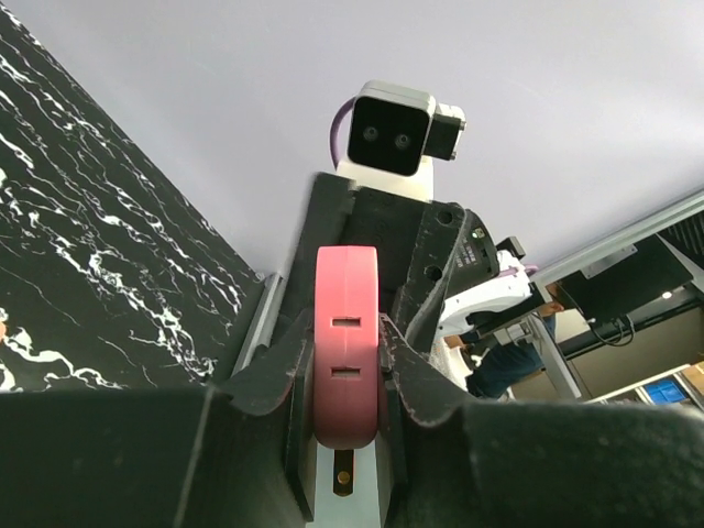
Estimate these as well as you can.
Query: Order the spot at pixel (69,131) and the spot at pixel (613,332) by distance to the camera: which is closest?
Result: the spot at pixel (69,131)
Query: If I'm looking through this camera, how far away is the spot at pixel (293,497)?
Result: approx. 7.7 centimeters
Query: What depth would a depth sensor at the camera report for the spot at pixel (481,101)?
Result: approx. 69.2 centimeters
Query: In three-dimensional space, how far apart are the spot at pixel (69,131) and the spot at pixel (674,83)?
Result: approx. 90.6 centimeters
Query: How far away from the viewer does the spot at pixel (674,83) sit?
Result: approx. 66.4 centimeters
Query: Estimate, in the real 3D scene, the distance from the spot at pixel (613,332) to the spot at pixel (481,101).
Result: approx. 64.4 centimeters
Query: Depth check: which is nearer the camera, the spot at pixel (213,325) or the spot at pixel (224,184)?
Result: the spot at pixel (213,325)
